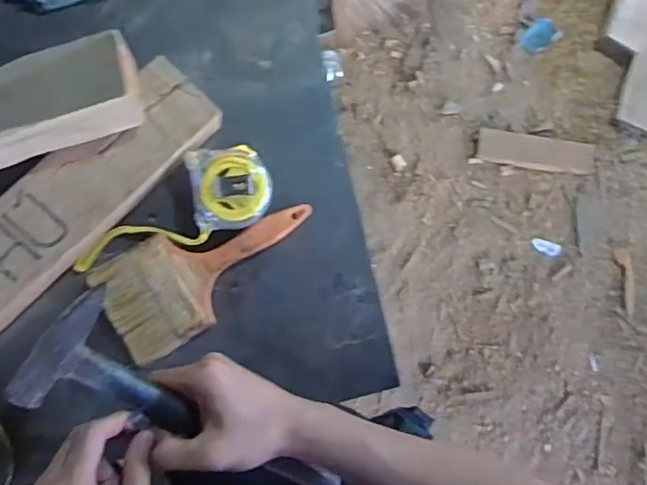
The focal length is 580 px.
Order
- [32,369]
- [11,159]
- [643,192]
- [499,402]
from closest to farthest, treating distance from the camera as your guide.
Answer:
[32,369], [11,159], [499,402], [643,192]

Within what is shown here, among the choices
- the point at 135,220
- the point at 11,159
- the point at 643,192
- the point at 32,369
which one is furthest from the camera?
the point at 643,192

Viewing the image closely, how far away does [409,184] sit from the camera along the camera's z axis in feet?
4.385

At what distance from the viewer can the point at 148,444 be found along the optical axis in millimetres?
423

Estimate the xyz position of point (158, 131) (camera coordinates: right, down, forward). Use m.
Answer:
(-0.138, -0.093, 0.487)

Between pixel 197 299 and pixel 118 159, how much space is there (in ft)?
0.433

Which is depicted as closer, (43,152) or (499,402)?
(43,152)

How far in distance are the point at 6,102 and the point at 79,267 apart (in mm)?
140

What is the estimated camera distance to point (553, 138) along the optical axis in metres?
1.388

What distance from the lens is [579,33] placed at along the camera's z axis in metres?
1.469

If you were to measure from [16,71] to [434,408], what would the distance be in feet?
3.514

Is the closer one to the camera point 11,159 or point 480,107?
point 11,159

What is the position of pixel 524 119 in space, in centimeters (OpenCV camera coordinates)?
(49.0, -30.1, 142.1)

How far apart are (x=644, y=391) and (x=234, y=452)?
1238 millimetres

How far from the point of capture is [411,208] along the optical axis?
132.3cm

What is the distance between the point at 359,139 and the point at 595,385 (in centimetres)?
78.1

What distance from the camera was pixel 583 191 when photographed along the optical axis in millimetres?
1411

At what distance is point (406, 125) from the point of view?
1.352 meters

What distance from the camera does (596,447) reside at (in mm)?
1313

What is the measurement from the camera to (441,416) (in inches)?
50.08

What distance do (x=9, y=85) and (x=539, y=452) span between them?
126.2 centimetres

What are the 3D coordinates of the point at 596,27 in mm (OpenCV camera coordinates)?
(689, -544, 1474)

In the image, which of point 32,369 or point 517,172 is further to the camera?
point 517,172
